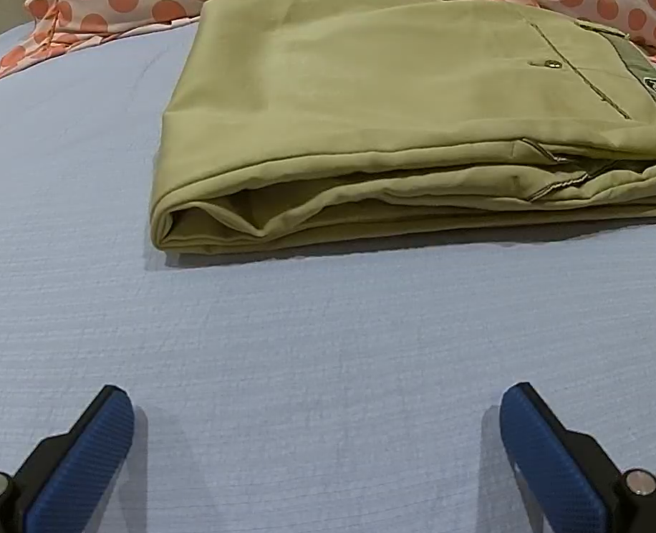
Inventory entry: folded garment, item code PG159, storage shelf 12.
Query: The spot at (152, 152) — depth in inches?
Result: I'd estimate 7.5 inches.
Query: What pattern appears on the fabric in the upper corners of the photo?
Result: The fabric has a pattern of large orange polka dots on a paler pinkish background.
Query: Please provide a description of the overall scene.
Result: A folded piece of clothing rests on a flat surface covered with a light-coloured sheet, with patterned fabric along the far edge. Two gripper fingers extend into view from the lower corners, and nothing is held between them.
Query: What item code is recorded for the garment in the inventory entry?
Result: The recorded item code is PG159.
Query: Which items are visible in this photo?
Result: A folded green garment, a pale blue sheet, polka-dotted fabric and two gripper fingers are visible.
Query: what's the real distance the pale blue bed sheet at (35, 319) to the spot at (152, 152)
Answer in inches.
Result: That's roughly 3.8 inches.
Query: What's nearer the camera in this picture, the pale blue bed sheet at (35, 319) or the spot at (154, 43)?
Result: The pale blue bed sheet at (35, 319) is closer.
